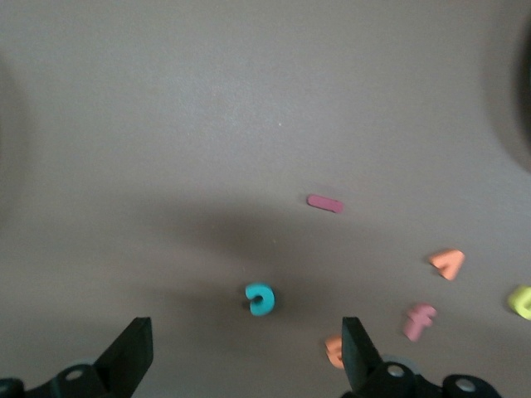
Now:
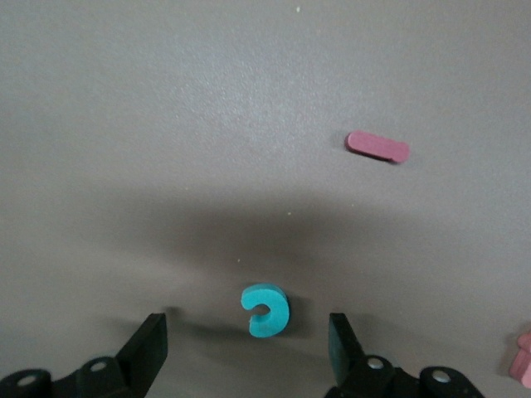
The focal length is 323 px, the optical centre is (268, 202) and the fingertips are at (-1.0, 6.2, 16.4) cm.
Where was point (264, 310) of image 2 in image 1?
[259, 298]
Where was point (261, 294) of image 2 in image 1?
[258, 290]
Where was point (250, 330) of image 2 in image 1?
[251, 311]
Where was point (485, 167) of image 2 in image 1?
[387, 213]
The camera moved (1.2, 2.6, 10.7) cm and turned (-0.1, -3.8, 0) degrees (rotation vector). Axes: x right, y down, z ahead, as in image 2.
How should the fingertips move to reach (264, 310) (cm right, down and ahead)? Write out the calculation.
Same point in image 1: (259, 298)
Lens distortion: small
Without the rotation = (259, 298) rotated by (0.1, 3.8, 0) degrees = (280, 297)
Shift in x = 280 - 264 = 16 px
Pixels from centre = 280 - 268 = 12 px
Depth = (focal length · move right - pixels from centre · move ahead) / shift = (323 · 1.2 - 12 · 10.7) / 16 = (387.6 - 128.4) / 16 = 259.2 / 16 = 16.2 cm
Right of the camera = (x - centre x) · depth / focal length = (264 - 268) · 16.2 / 323 = -0.2 cm
Down from the camera = (y - centre y) · depth / focal length = (310 - 202) · 16.2 / 323 = 5.4 cm
From the fingertips = (right, down, depth) - fingertips = (-0.2, 5.4, 16.2) - (-1.0, 6.2, 16.4) = (0.8, -0.8, -0.2) cm
Between the fingers? yes
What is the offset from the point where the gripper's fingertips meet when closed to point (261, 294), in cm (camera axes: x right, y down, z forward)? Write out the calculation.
Same point in image 1: (258, 290)
Lens distortion: small
Without the rotation = (258, 290) rotated by (0.1, 3.8, 0) degrees = (279, 289)
Shift in x = 279 - 261 = 18 px
Pixels from centre = 279 - 268 = 11 px
Depth = (focal length · move right - pixels from centre · move ahead) / shift = (323 · 1.2 - 11 · 10.7) / 18 = (387.6 - 117.7) / 18 = 269.9 / 18 = 15.0 cm
Right of the camera = (x - centre x) · depth / focal length = (261 - 268) · 15.0 / 323 = -0.3 cm
Down from the camera = (y - centre y) · depth / focal length = (294 - 202) · 15.0 / 323 = 4.3 cm
From the fingertips = (right, down, depth) - fingertips = (-0.3, 4.3, 15.0) - (-1.0, 6.2, 16.4) = (0.7, -1.9, -1.4) cm
Between the fingers? no
